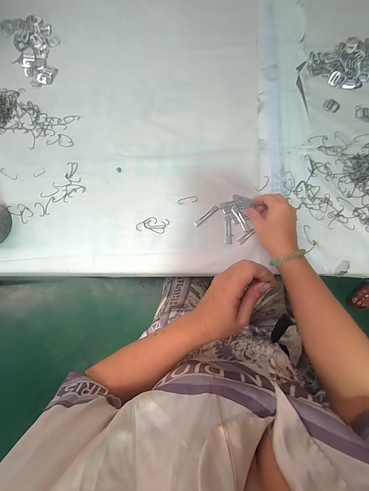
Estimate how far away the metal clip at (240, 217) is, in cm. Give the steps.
Opposite edges: (233, 206), (248, 231)
Real size ≈ 5.9 cm
Size in the image = √((248 − 233)² + (231 − 206)²) = 29 px
Focal length ≈ 220 px
Depth = focal length × real size / size in the image = 220 × 5.9 / 29 = 44.8 cm
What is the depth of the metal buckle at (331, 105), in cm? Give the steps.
Opposite edges: (323, 102), (338, 109)
Real size ≈ 3.6 cm
Size in the image = √((338 − 323)² + (109 − 102)²) = 17 px
Depth = focal length × real size / size in the image = 220 × 3.6 / 17 = 46.6 cm
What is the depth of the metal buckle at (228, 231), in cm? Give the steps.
Opposite edges: (227, 214), (228, 244)
Real size ≈ 6.0 cm
Size in the image = √((228 − 227)² + (244 − 214)²) = 30 px
Depth = focal length × real size / size in the image = 220 × 6.0 / 30 = 44.0 cm
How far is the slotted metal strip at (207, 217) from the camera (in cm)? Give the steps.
Opposite edges: (194, 225), (217, 206)
Real size ≈ 6.1 cm
Size in the image = √((217 − 194)² + (225 − 206)²) = 30 px
Depth = focal length × real size / size in the image = 220 × 6.1 / 30 = 44.7 cm
